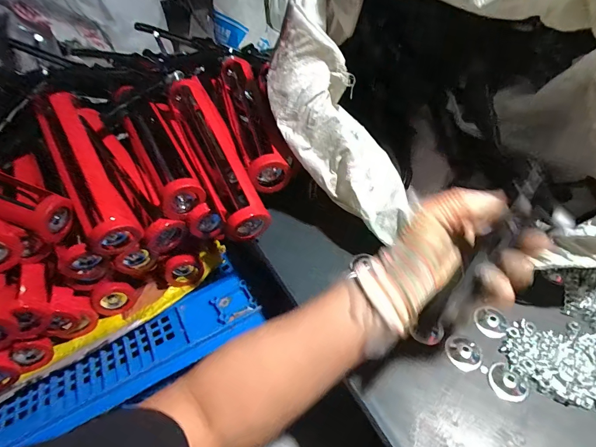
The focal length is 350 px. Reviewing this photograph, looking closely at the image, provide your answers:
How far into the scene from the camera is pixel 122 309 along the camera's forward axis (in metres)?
0.514

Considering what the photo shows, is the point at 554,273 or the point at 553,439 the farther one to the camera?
the point at 554,273

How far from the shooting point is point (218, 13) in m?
1.284

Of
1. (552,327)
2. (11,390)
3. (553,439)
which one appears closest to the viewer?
(553,439)

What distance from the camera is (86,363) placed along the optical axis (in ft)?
1.502

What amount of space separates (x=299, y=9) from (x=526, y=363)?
0.421 metres

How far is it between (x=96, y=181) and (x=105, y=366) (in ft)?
0.783

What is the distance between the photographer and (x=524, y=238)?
11.58 inches

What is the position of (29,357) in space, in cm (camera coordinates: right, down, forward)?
(-34.6, 17.3, 45.7)

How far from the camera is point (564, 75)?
1.254 feet

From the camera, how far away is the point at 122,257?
442mm

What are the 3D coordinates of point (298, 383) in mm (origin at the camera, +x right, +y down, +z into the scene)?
(0, 127, 282)

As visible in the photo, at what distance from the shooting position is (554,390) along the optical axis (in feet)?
1.026

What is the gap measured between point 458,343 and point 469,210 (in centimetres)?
15.5

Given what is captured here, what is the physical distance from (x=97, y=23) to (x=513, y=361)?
49.19 inches

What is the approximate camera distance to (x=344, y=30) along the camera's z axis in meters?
0.409

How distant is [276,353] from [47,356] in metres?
0.380

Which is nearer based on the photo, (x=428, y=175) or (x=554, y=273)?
(x=554, y=273)

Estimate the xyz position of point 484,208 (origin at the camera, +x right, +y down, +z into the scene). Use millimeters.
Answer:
(137, -11, 260)

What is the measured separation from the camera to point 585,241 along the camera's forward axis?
1.029ft

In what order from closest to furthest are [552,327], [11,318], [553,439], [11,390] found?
[553,439] → [552,327] → [11,318] → [11,390]

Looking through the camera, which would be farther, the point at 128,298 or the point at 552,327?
the point at 128,298

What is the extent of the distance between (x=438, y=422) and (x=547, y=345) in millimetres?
135
